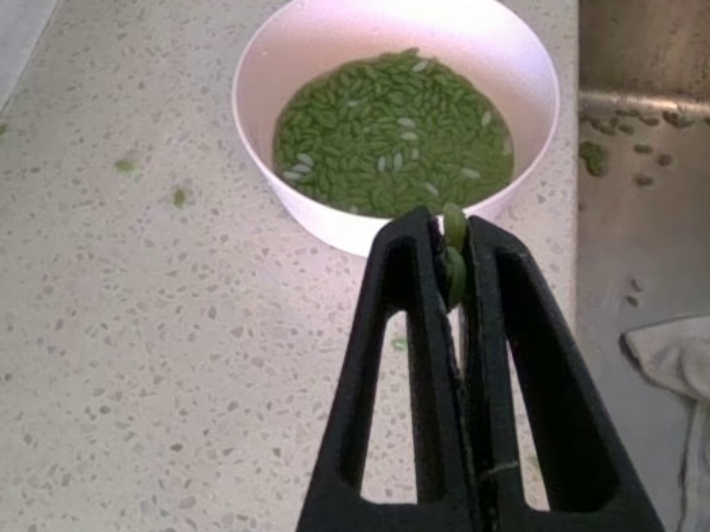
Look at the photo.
Operator: Say the depth of point column 347, row 245.
Robot: 35.5 centimetres
Operator: Camera distance of point column 198, row 104?
Robot: 40.7 centimetres
Operator: How far does point column 399, row 459 lie from the point of view of this shot?
Robot: 30.9 centimetres
